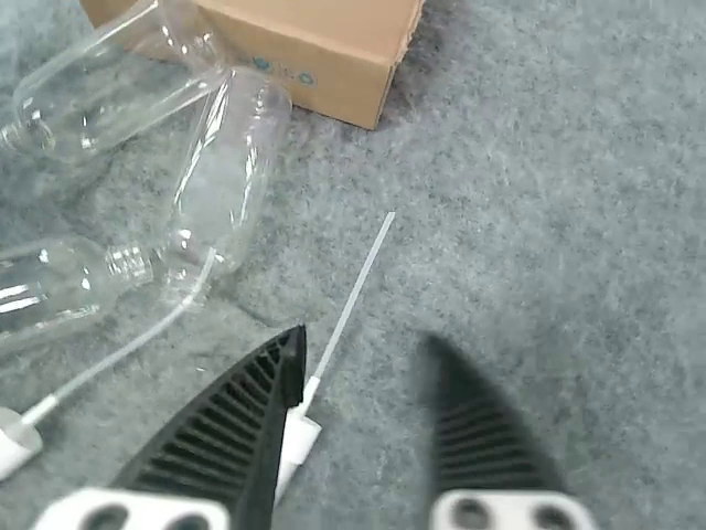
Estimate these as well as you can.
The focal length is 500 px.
The cardboard box located at column 299, row 50 is at a depth of 0.222 metres.
Point column 617, row 140 sits 0.277 metres from the camera.
Looking through the camera, point column 177, row 383 is about 0.223 metres away.
The range from the camera to point column 316, row 119 is 0.265 metres.
